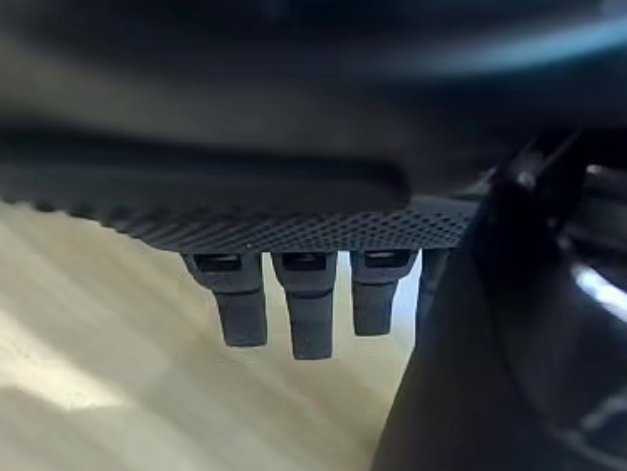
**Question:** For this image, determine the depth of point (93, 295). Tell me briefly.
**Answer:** The distance between the lens and point (93, 295) is 10.5 inches.

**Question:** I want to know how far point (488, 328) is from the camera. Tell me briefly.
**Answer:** The distance between the lens and point (488, 328) is 2.3 inches.

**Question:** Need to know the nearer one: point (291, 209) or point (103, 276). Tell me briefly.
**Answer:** Of point (291, 209) and point (103, 276), the camera is closer to point (291, 209).

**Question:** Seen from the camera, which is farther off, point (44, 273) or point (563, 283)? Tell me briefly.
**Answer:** Comparing point (563, 283) and point (44, 273), the more distant object is point (44, 273).

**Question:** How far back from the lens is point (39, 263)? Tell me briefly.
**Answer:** Measured from the camera, point (39, 263) is 10.3 inches away.

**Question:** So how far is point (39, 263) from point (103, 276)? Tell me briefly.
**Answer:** The segment joining point (39, 263) and point (103, 276) has a length of 1.2 inches.

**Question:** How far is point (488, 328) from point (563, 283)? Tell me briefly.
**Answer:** In the real scene, point (488, 328) and point (563, 283) are separated by 0.4 inches, point to point.

